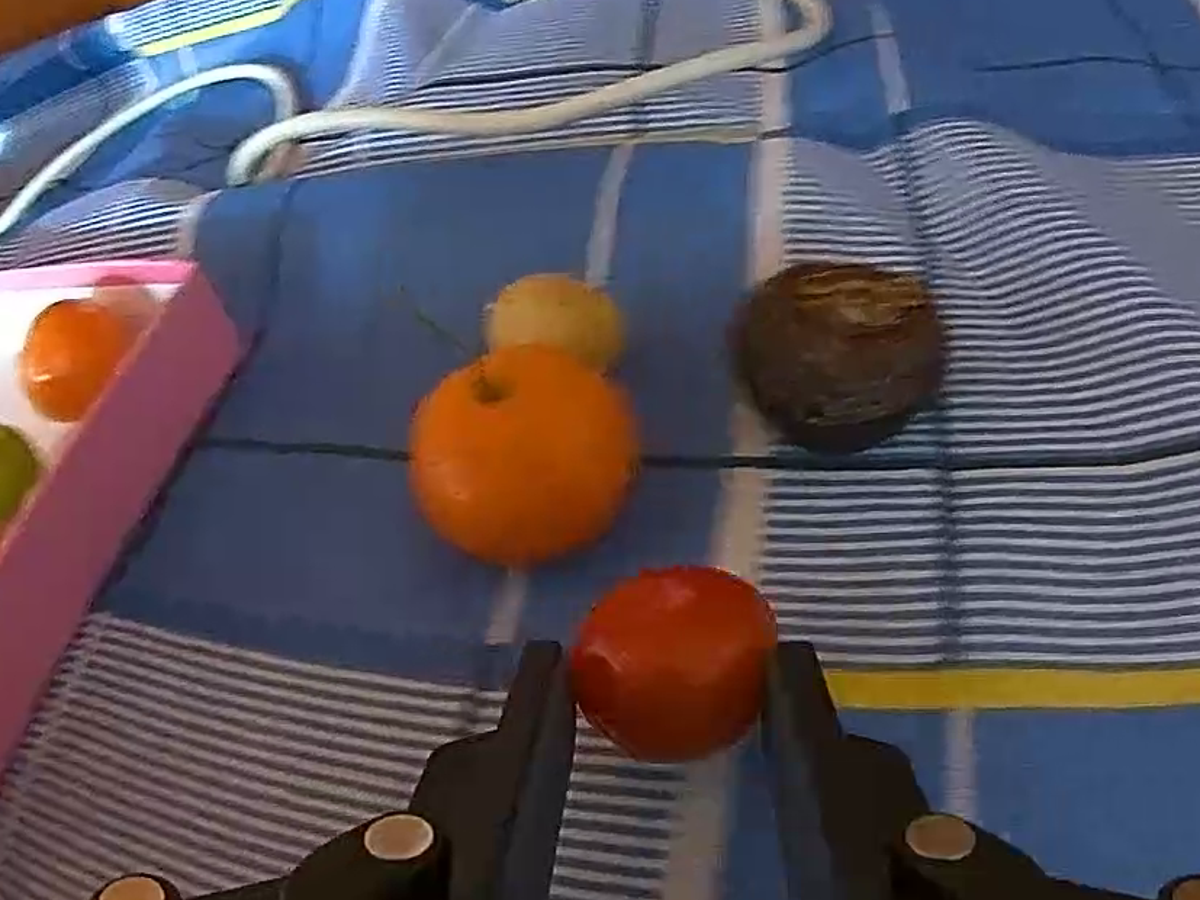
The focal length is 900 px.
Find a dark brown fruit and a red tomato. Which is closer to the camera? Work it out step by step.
Dark brown fruit: at (839, 357), depth ≈ 15.9 cm
Red tomato: at (675, 680), depth ≈ 11.2 cm
Compare the depths: 11.2 < 15.9
Closer: red tomato
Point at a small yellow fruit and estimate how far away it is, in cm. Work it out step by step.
Position in the image: (556, 317)
Endpoints: (489, 305), (625, 332)
Size in pixels = √((625 - 489)² + (332 - 305)²) = 139 px
True size ≈ 2.9 cm
Distance from the camera = focal length × true size / size in pixels = 900 × 2.9 / 139 = 18.8 cm
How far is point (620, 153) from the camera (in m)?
0.234
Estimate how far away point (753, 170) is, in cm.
22.3
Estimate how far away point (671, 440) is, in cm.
17.7
